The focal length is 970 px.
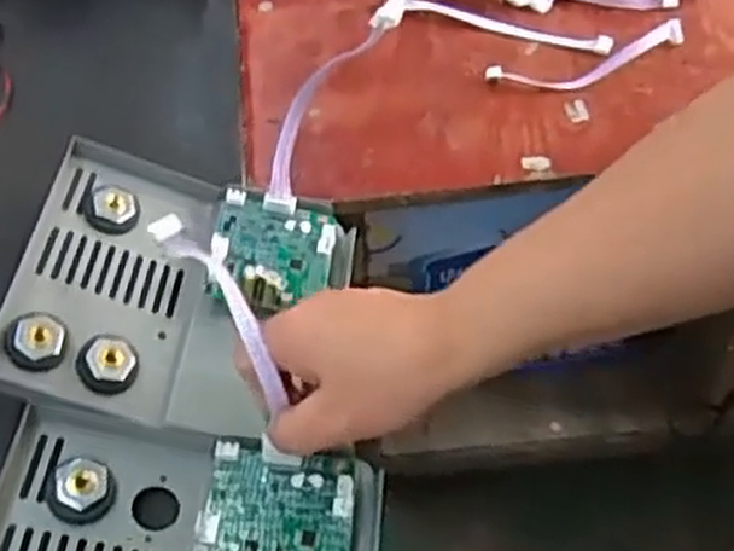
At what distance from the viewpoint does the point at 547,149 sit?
633 mm

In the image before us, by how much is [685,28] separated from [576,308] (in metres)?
0.404

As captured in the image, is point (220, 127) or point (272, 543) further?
point (220, 127)

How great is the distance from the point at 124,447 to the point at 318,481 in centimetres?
9.7

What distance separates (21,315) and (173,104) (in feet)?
0.707

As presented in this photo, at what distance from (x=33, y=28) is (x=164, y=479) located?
382mm

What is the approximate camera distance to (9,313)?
0.475m

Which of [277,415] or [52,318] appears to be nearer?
[277,415]

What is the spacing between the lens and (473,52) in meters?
0.694

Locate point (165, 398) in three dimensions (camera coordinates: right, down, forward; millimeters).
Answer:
(-99, 59, 479)

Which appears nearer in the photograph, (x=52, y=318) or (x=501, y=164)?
(x=52, y=318)

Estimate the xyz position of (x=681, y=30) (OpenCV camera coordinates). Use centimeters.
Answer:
(21.6, -17.0, 67.9)

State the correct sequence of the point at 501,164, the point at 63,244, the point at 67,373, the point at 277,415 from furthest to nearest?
the point at 501,164
the point at 63,244
the point at 67,373
the point at 277,415

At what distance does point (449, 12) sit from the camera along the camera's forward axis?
0.713 m

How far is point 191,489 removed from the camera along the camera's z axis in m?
0.467

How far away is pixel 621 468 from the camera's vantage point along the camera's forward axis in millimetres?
1300

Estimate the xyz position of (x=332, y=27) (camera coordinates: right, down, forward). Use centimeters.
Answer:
(-2.6, -18.7, 71.9)

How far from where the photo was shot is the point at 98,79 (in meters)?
0.661

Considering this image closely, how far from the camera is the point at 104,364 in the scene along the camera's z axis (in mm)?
480

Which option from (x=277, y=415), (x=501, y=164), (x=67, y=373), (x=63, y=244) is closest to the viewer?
(x=277, y=415)

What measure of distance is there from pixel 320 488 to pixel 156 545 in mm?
79

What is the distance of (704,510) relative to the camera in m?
1.298

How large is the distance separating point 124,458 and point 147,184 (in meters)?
0.166
